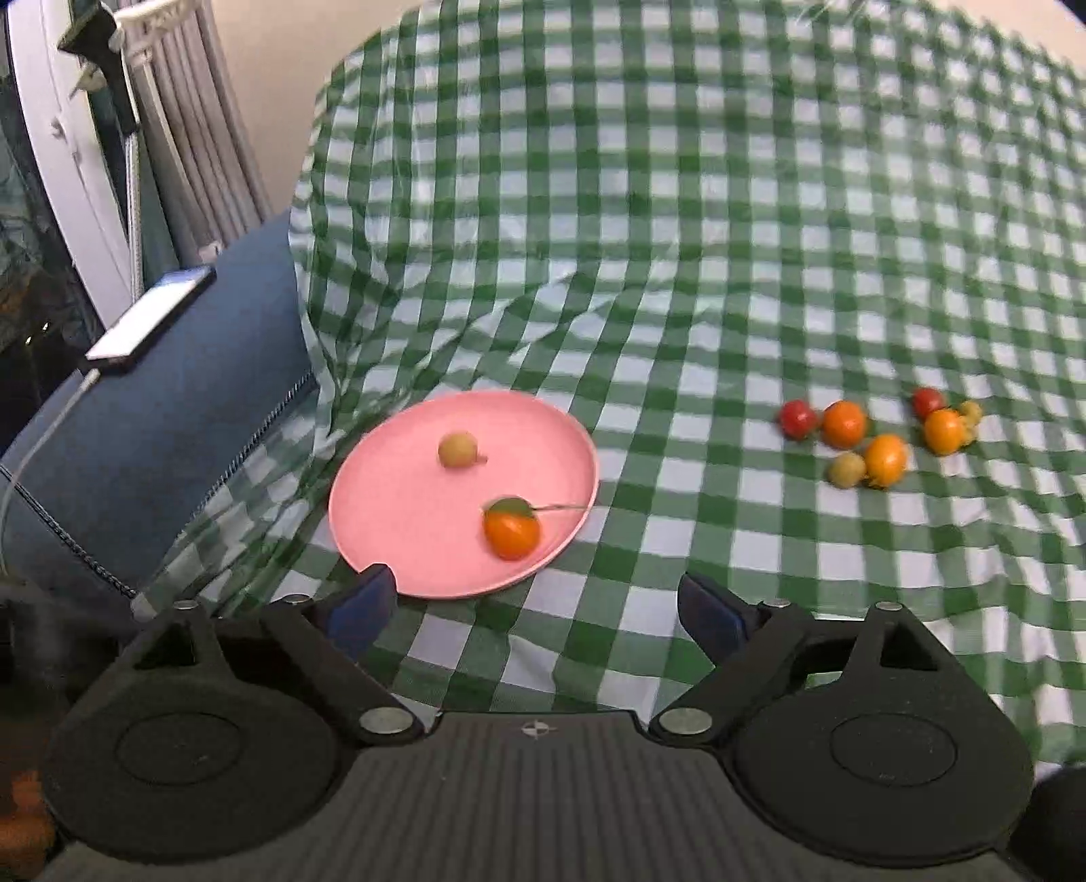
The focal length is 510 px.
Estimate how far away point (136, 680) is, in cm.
5.2
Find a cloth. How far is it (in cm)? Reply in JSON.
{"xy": [669, 222], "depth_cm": 55.8}
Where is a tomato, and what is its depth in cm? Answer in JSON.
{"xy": [797, 420], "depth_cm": 37.3}
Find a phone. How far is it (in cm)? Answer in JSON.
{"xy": [148, 317], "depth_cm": 34.6}
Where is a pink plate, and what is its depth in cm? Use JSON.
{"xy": [408, 513], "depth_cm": 37.2}
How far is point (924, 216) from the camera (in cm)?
43.0
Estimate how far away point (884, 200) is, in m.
0.45
